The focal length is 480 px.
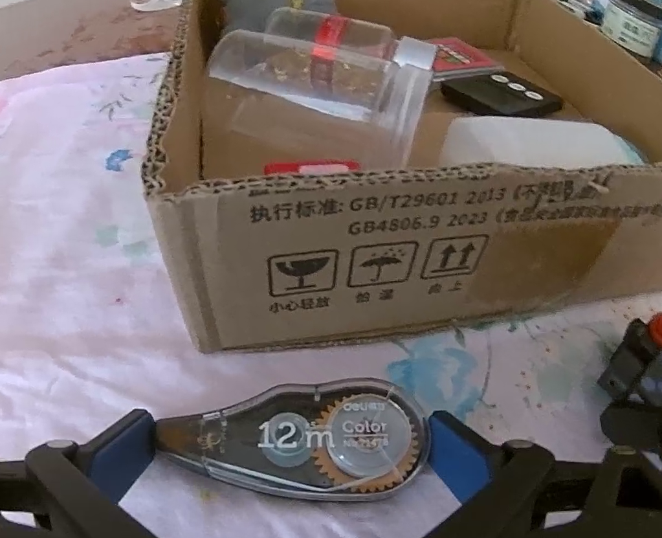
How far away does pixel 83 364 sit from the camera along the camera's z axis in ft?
0.521

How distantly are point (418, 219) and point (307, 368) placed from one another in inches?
2.72

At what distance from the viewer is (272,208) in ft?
0.385

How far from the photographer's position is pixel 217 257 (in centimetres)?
12.7

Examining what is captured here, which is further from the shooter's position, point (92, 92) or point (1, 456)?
point (92, 92)

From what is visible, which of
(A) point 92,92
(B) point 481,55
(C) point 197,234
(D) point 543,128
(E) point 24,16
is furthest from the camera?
(E) point 24,16

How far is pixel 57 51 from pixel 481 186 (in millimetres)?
388

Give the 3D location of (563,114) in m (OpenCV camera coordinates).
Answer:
(0.152, -0.101, 0.277)

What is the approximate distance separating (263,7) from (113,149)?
0.406ft

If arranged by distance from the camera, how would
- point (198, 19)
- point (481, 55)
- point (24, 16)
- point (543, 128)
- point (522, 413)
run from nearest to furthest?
point (522, 413) → point (543, 128) → point (198, 19) → point (481, 55) → point (24, 16)

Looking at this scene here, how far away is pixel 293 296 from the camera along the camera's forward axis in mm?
147

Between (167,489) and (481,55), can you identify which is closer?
(167,489)

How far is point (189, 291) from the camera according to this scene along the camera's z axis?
13.6 cm

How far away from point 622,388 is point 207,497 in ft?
0.505

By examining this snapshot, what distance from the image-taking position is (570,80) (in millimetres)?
287

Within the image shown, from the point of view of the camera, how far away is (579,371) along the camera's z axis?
17.5cm

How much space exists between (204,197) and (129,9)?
0.416 metres

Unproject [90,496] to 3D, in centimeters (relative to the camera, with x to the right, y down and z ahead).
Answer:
(-4.0, 3.8, 6.8)

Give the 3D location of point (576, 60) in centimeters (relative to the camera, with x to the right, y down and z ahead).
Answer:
(16.8, -14.3, 27.6)

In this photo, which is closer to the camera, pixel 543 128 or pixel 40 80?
pixel 543 128

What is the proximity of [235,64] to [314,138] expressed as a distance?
4.5 centimetres

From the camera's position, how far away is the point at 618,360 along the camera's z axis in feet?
0.521

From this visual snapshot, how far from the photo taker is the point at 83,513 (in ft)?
0.206
